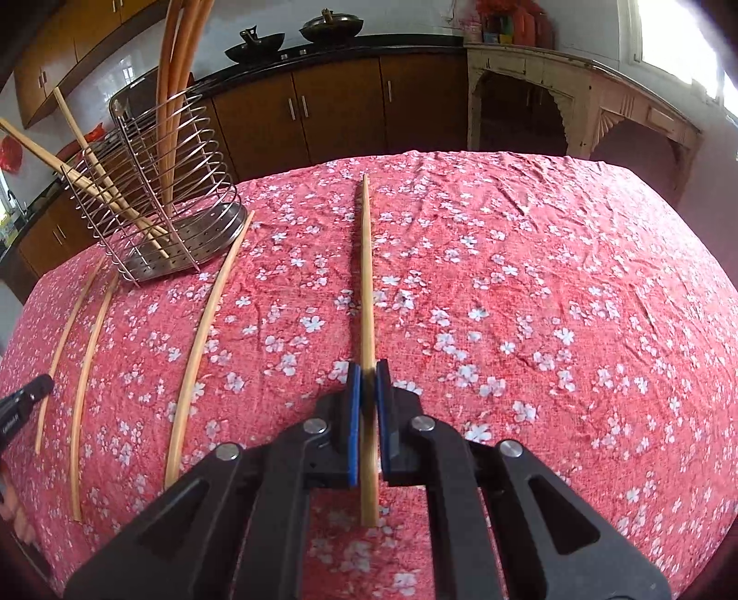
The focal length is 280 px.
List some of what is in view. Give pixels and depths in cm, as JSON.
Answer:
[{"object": "chopstick", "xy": [367, 277], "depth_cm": 16.6}, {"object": "table", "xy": [531, 277], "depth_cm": 15.9}]

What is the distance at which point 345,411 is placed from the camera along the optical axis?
83 mm

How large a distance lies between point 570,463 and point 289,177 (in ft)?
1.078

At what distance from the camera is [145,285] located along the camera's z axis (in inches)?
7.69

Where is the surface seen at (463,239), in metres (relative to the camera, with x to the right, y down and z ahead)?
(0.067, -0.043, 0.187)

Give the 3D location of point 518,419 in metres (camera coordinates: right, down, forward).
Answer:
(0.067, 0.053, 0.106)

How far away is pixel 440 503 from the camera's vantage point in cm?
4.7

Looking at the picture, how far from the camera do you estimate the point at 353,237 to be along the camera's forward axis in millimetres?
197

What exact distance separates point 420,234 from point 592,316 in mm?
129

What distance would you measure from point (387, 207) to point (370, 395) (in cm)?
15.4

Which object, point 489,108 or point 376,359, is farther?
point 489,108

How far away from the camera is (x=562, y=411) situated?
103mm

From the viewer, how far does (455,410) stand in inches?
4.47

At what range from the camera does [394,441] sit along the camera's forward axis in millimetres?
72

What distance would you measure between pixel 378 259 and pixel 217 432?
138 millimetres

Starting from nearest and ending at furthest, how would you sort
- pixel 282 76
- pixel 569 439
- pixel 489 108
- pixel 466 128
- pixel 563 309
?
1. pixel 569 439
2. pixel 563 309
3. pixel 282 76
4. pixel 489 108
5. pixel 466 128

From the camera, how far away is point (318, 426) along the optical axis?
0.247 feet

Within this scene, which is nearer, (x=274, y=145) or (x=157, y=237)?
(x=157, y=237)
